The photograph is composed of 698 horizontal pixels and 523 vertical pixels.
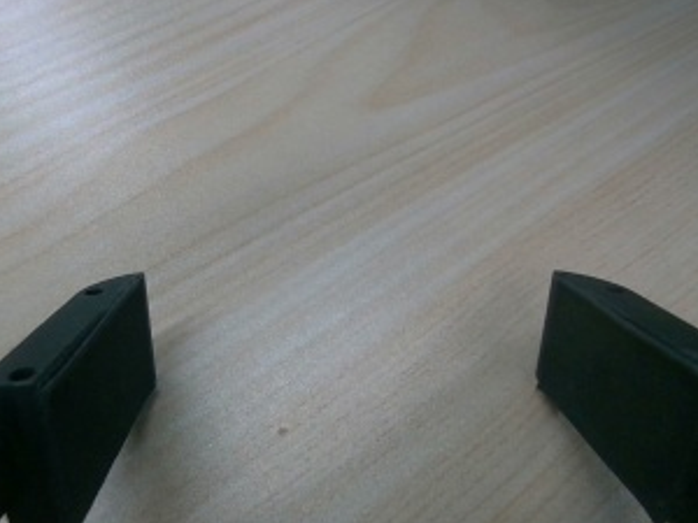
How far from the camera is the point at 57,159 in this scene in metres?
0.126

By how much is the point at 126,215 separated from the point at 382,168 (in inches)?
2.59

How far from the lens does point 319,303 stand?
11.3 cm

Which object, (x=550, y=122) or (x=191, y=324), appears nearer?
(x=191, y=324)

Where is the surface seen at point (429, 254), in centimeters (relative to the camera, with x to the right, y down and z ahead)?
(1.9, -0.2, 12.2)

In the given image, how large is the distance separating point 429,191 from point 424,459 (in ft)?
0.212

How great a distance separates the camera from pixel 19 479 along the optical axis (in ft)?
0.193

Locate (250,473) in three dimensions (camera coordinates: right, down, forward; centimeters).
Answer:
(-1.9, 4.0, 9.4)

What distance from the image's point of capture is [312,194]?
12.8 cm

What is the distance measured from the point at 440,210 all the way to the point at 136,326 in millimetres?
79

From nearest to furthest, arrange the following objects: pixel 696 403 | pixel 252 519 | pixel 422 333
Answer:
pixel 696 403
pixel 252 519
pixel 422 333

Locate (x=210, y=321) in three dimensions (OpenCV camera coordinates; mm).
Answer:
(-30, 13, 108)

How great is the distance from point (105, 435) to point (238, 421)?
3.2 centimetres

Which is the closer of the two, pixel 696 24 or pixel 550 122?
pixel 550 122

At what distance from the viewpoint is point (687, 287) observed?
0.404 feet

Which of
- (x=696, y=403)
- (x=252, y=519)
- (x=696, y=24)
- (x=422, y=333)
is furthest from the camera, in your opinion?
(x=696, y=24)

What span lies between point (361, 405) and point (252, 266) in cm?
4.0

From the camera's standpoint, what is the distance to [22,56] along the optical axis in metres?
0.144

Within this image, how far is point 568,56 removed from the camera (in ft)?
0.527

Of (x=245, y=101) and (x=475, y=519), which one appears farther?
(x=245, y=101)

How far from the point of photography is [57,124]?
0.132 m

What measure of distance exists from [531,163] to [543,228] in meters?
0.021

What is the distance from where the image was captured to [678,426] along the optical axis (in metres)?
0.067
